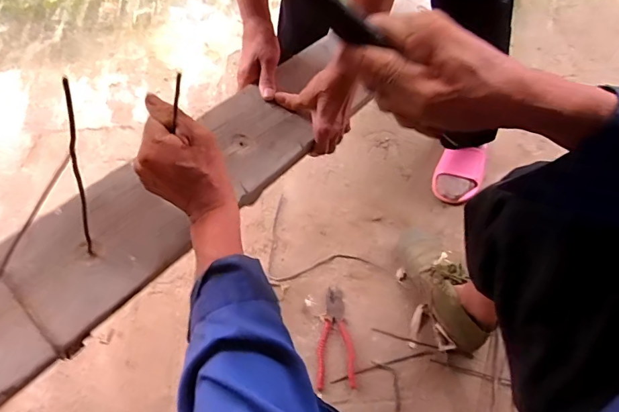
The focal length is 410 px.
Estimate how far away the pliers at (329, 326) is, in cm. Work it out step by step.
Edges: (335, 287), (318, 392)
True size across the line of sight ≈ 21.7 cm
Size in pixels = √((335 − 318)² + (392 − 287)²) = 106 px
Distance from the camera = focal length × true size ÷ size in pixels = 410 × 21.7 ÷ 106 = 83.9 cm
